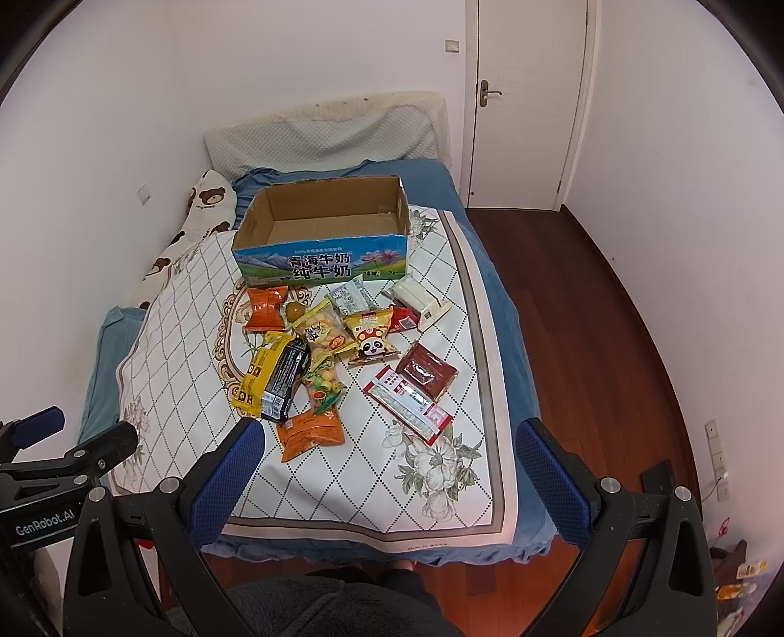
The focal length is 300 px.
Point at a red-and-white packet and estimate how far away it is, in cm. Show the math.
Position in the image: (396, 392)
Opposite edges: (375, 376), (441, 431)
Apparent size = sqrt((441 - 375)^2 + (431 - 376)^2) = 86 px
Real size: about 13.1 cm
Depth = focal length * real size / apparent size = 300 * 13.1 / 86 = 45.7 cm
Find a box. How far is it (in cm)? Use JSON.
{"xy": [317, 231], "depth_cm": 69.2}
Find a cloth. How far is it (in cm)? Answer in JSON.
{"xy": [328, 135], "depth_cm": 155.0}
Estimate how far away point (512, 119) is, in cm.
149.9
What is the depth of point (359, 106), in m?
1.430
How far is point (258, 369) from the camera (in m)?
0.488
